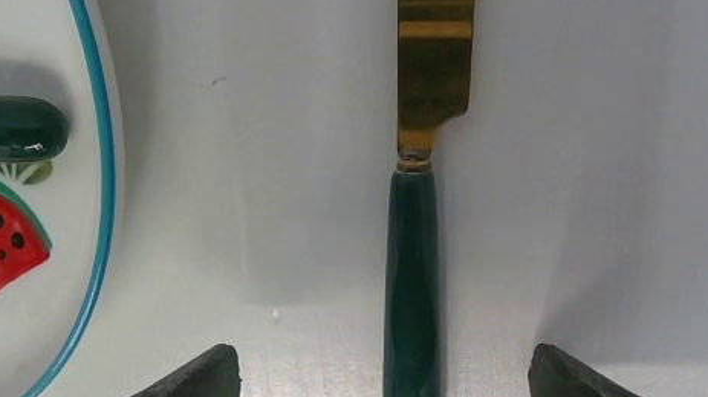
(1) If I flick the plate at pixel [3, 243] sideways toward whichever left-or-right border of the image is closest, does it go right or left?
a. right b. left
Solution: b. left
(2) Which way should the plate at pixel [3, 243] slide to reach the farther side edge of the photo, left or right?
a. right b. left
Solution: a. right
